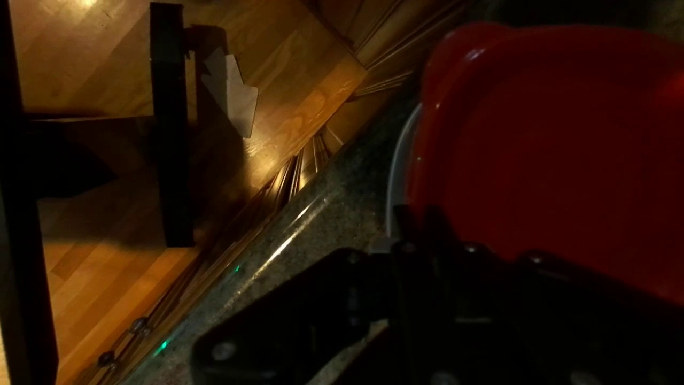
front-most of the point at 118,199, the point at 644,133: The point at 644,133
range to the point at 317,252: 11 inches
the point at 210,205 or the point at 2,222 farther away: The point at 210,205
nearer to lens (the point at 485,189 / the point at 188,119): The point at 485,189
